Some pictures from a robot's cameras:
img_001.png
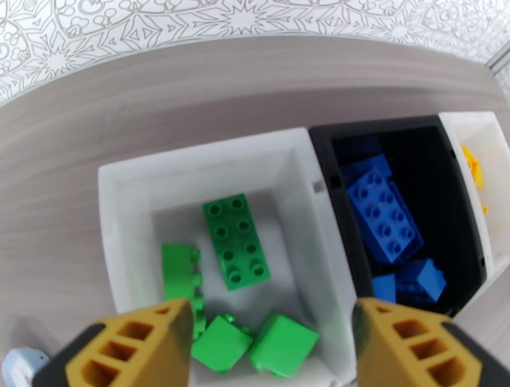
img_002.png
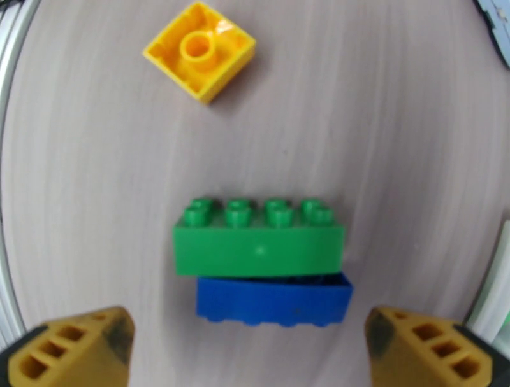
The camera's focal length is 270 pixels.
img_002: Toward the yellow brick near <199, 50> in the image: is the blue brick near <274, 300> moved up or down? up
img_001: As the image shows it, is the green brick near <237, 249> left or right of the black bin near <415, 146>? left
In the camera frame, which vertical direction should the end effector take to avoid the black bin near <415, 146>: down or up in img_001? down
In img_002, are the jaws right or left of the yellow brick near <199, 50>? right
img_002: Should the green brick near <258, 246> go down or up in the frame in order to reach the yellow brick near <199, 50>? up
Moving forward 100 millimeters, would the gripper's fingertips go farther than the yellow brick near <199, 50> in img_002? yep
